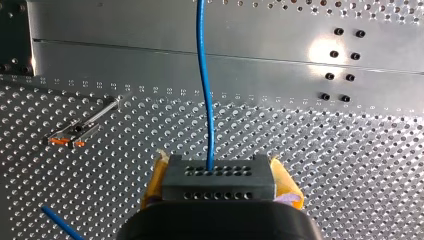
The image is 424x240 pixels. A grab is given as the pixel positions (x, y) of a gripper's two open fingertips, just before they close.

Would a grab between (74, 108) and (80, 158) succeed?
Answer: Yes

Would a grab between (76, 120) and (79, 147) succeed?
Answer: Yes

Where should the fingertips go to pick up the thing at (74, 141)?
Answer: [[51, 116], [95, 149]]

